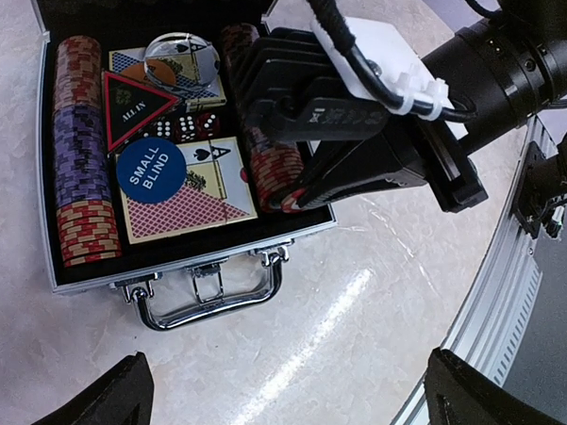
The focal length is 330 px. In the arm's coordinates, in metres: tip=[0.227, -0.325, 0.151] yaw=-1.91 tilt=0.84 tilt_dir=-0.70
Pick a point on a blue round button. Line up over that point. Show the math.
Blue round button: pixel (151, 167)
Going straight down, the gripper lands at: (214, 342)
Offset right in the picture ≈ -0.052 m
Offset up in the picture ≈ 0.114 m
Picture right, in the arm's axes = (cos(yaw), sin(yaw)) = (cos(-1.91), sin(-1.91)) = (-0.333, -0.943)
Picture up, in the arm's axes = (-sin(yaw), cos(yaw)) = (0.943, -0.333)
Move = offset right × picture right + offset up × picture up = -0.052 × (-0.333, -0.943) + 0.114 × (0.943, -0.333) = (0.125, 0.011) m
Goal = tip + move = (0.227, -0.325) + (0.125, 0.011) = (0.352, -0.314) m
Distance to move = √(0.125² + 0.011²) = 0.125 m
Already lined up (within 0.02 m)? 0.125 ≥ 0.02, so no
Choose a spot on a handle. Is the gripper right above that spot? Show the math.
Handle: pixel (205, 309)
Going straight down, the gripper lands at: (214, 342)
Offset right in the picture ≈ -0.007 m
Offset up in the picture ≈ 0.024 m
Picture right, in the arm's axes = (cos(yaw), sin(yaw)) = (cos(-1.91), sin(-1.91)) = (-0.333, -0.943)
Picture up, in the arm's axes = (-sin(yaw), cos(yaw)) = (0.943, -0.333)
Move = offset right × picture right + offset up × picture up = -0.007 × (-0.333, -0.943) + 0.024 × (0.943, -0.333) = (0.025, -0.001) m
Goal = tip + move = (0.227, -0.325) + (0.025, -0.001) = (0.252, -0.326) m
Distance to move = √(0.025² + (-0.001)²) = 0.025 m
Lined up (within 0.02 m)? 0.025 ≥ 0.02, so no
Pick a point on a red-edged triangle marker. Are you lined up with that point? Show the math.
Red-edged triangle marker: pixel (134, 104)
Going straight down, the gripper lands at: (214, 342)
Offset right in the picture ≈ -0.070 m
Offset up in the picture ≈ 0.157 m
Picture right, in the arm's axes = (cos(yaw), sin(yaw)) = (cos(-1.91), sin(-1.91)) = (-0.333, -0.943)
Picture up, in the arm's axes = (-sin(yaw), cos(yaw)) = (0.943, -0.333)
Move = offset right × picture right + offset up × picture up = -0.070 × (-0.333, -0.943) + 0.157 × (0.943, -0.333) = (0.171, 0.014) m
Goal = tip + move = (0.227, -0.325) + (0.171, 0.014) = (0.398, -0.311) m
Distance to move = √(0.171² + 0.014²) = 0.172 m
Lined up (within 0.02 m)? 0.172 ≥ 0.02, so no
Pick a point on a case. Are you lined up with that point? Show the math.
Case: pixel (122, 16)
Going straight down, the gripper lands at: (214, 342)
Offset right in the picture ≈ -0.101 m
Offset up in the picture ≈ 0.242 m
Picture right, in the arm's axes = (cos(yaw), sin(yaw)) = (cos(-1.91), sin(-1.91)) = (-0.333, -0.943)
Picture up, in the arm's axes = (-sin(yaw), cos(yaw)) = (0.943, -0.333)
Move = offset right × picture right + offset up × picture up = -0.101 × (-0.333, -0.943) + 0.242 × (0.943, -0.333) = (0.262, 0.015) m
Goal = tip + move = (0.227, -0.325) + (0.262, 0.015) = (0.489, -0.310) m
Distance to move = √(0.262² + 0.015²) = 0.262 m
Lined up (within 0.02 m)? 0.262 ≥ 0.02, so no
